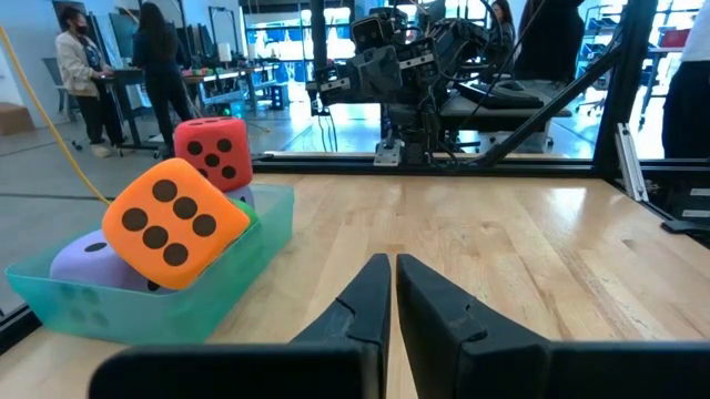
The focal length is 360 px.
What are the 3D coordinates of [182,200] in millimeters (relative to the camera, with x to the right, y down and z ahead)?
(-136, -3, 278)

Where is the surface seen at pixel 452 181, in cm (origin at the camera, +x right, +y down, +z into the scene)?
(18.5, -4.4, 70.5)

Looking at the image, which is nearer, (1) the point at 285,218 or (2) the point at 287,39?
(1) the point at 285,218

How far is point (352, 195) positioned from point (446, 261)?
255 millimetres

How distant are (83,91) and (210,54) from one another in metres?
1.316

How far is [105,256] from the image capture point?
310 mm

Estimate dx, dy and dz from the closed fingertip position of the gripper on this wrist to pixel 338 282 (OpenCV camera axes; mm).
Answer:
(-31, 70, 297)

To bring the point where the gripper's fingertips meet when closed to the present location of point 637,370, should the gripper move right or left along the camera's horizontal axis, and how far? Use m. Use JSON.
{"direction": "right", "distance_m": 0.018}

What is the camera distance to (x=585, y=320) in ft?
1.101

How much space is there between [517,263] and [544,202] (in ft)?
0.706

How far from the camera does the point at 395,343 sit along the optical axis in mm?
318

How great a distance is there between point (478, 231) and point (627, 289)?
182 millimetres

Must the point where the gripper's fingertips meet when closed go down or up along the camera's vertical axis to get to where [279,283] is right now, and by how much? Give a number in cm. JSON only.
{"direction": "down", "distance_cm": 7.1}

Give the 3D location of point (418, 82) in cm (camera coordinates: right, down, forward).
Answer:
(10.5, -20.8, 61.7)

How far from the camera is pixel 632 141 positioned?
0.650 meters

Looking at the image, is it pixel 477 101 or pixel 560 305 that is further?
pixel 477 101

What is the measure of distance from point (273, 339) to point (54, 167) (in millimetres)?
4359

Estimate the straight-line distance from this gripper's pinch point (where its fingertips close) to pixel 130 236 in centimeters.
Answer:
23.8

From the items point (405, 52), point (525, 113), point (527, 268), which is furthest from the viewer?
point (525, 113)

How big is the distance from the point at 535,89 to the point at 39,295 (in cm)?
140.1

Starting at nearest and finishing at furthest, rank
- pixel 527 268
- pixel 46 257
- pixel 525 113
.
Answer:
pixel 46 257, pixel 527 268, pixel 525 113

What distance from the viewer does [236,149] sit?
0.424 metres

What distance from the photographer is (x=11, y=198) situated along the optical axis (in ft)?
9.250

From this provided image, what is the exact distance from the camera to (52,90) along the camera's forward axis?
14.298 ft

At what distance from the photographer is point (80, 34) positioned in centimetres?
337.6

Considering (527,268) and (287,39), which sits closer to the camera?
(527,268)

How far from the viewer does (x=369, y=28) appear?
52.0 cm
